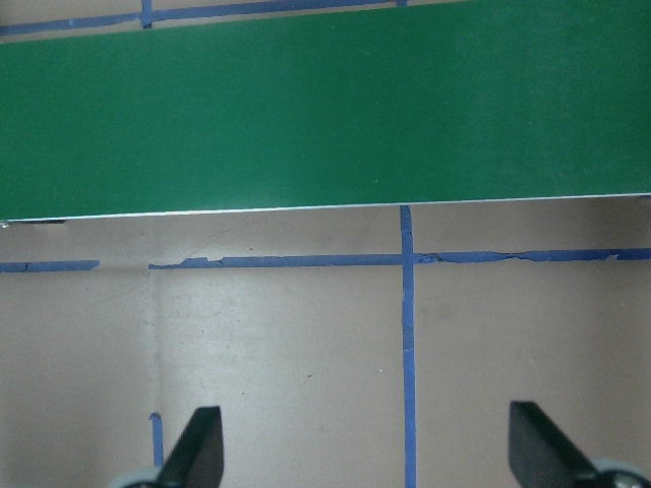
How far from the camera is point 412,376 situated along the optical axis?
0.44 metres

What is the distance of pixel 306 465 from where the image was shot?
45.4cm

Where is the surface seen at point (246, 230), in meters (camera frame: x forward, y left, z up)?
(0.451, 0.077, 0.013)

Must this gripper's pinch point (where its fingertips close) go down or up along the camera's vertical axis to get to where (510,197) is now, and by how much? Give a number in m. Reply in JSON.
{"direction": "up", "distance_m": 0.092}

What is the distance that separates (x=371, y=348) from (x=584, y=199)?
23.1 centimetres

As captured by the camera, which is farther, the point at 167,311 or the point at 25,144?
the point at 167,311

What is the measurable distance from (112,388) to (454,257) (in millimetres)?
358

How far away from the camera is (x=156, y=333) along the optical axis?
0.47 m

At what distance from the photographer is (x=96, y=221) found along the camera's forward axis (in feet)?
1.53

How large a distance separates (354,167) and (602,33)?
0.673 ft

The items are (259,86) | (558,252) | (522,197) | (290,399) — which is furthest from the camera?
(290,399)

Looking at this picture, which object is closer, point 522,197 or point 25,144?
point 522,197

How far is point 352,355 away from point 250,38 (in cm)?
28.9

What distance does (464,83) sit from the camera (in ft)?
1.17

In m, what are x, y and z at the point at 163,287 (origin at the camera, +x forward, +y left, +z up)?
(0.462, 0.161, -0.042)

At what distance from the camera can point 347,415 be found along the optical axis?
0.45 m

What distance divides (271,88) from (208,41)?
6.4 centimetres

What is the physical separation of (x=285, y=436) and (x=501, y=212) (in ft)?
0.96

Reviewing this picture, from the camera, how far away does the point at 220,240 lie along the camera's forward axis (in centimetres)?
45.4

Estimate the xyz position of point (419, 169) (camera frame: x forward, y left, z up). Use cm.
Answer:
(35.9, -7.0, 5.7)

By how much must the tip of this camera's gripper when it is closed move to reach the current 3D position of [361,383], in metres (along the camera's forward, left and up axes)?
(0.285, -0.020, -0.074)

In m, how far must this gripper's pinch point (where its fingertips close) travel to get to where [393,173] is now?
0.23

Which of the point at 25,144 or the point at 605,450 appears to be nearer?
the point at 25,144

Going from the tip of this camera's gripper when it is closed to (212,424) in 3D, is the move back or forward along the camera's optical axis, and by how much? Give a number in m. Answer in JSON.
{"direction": "back", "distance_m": 0.026}

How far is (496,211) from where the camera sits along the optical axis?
425mm

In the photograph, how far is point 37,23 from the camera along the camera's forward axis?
18.37 inches

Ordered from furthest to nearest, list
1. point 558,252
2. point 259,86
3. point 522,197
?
point 558,252, point 259,86, point 522,197
